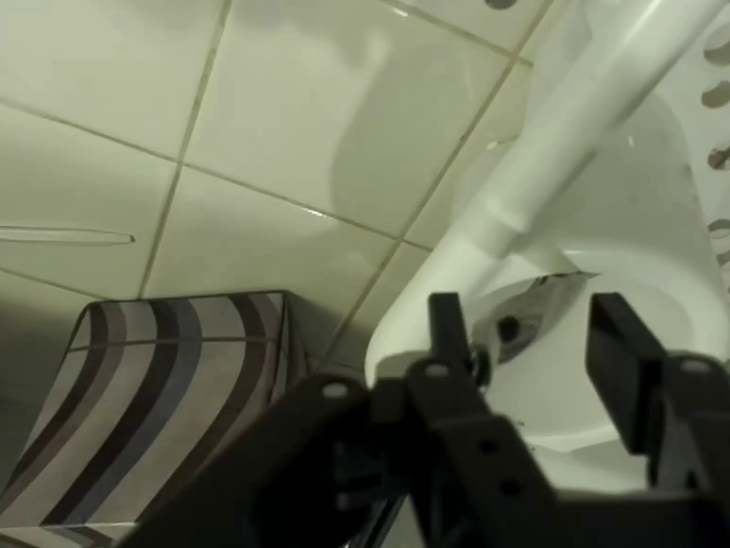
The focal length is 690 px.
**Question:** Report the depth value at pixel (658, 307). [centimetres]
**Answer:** 22.1 cm

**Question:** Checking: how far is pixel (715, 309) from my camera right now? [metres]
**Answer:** 0.222 m

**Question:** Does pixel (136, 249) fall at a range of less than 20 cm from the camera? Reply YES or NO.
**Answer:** NO

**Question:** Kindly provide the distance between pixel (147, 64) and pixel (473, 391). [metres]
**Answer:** 0.225 m

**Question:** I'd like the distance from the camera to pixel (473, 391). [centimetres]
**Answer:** 12.0 cm

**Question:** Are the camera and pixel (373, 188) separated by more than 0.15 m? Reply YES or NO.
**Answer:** YES

